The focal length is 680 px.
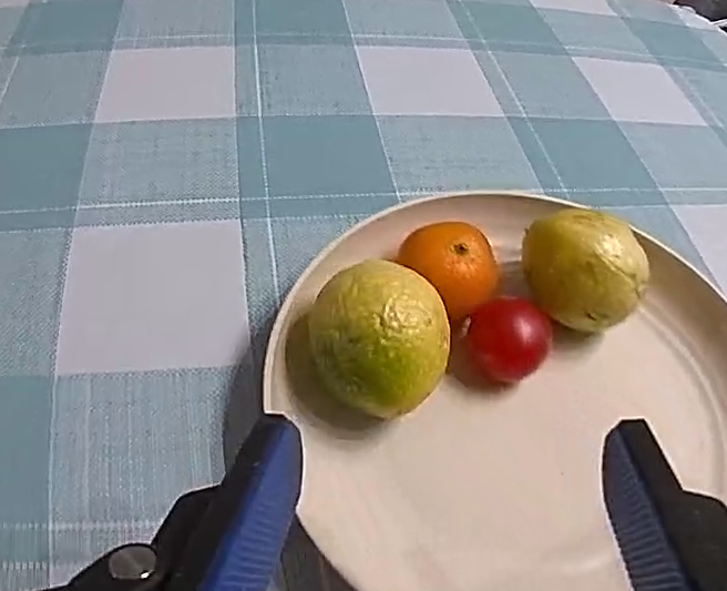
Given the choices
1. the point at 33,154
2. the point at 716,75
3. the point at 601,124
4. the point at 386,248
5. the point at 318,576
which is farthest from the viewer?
the point at 716,75

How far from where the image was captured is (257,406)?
0.780ft

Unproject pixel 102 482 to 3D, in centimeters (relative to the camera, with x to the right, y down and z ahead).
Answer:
(-8.8, 6.3, 21.1)

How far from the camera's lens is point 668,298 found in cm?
27.1

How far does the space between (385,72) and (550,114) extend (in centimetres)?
9.9

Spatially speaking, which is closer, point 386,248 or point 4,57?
point 386,248

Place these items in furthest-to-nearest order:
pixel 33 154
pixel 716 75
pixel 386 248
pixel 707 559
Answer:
pixel 716 75 → pixel 33 154 → pixel 386 248 → pixel 707 559

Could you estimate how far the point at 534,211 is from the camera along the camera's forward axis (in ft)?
0.934

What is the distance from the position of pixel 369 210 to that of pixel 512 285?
0.074 m

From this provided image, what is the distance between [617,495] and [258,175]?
0.795 ft

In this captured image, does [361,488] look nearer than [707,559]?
No

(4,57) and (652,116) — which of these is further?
(652,116)

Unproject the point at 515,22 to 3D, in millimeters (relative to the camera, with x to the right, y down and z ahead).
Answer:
(104, -192, 444)

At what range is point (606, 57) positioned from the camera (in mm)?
432

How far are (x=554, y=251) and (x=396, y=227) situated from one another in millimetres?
63

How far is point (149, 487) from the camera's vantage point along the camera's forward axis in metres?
0.213

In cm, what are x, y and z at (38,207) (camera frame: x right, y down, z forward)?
(-14.9, -3.7, 28.3)

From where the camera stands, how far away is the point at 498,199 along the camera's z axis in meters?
0.283

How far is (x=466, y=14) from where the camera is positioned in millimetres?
442

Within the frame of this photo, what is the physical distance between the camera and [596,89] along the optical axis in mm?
402

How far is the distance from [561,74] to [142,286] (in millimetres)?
292

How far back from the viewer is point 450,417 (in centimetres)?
23.9
